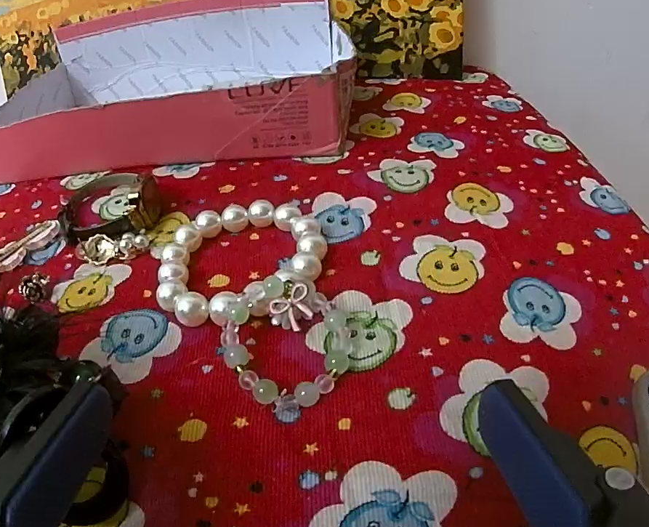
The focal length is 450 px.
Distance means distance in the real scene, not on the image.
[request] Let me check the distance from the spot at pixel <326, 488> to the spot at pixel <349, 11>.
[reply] Around 38.3 cm.
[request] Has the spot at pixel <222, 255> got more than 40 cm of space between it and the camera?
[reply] no
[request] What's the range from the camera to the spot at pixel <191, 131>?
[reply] The spot at pixel <191, 131> sits about 25.2 cm away.
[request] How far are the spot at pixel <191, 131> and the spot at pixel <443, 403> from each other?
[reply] 20.8 cm or so.
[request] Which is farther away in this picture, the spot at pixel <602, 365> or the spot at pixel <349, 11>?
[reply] The spot at pixel <349, 11> is further away.
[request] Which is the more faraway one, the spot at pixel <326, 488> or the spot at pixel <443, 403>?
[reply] Farther: the spot at pixel <443, 403>
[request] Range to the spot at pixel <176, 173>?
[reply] That's 26.2 cm.
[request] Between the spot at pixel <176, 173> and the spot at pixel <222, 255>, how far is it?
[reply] Straight line: 9.2 cm.
